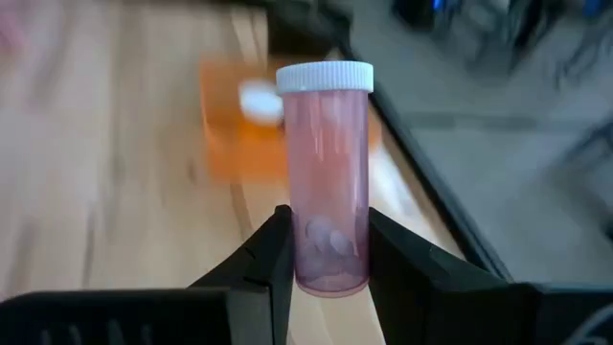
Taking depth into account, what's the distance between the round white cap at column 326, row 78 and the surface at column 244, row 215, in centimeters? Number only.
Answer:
23.6
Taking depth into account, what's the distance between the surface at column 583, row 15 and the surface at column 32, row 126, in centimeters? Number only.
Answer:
475.8
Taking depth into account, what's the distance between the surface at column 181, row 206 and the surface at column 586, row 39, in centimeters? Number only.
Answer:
441.9
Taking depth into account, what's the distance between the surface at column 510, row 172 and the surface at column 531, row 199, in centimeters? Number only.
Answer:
21.7
